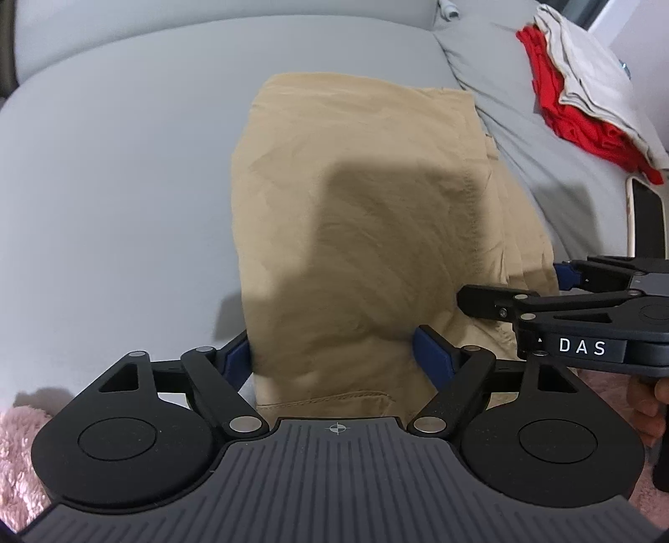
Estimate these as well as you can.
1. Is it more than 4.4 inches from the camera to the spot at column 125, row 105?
Yes
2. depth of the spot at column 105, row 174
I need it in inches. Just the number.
7.5
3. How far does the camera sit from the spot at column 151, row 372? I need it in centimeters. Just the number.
7.4
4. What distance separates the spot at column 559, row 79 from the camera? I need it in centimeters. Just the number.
28.0
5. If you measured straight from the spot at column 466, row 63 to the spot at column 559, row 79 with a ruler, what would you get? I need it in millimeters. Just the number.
164
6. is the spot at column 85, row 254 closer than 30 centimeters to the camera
Yes
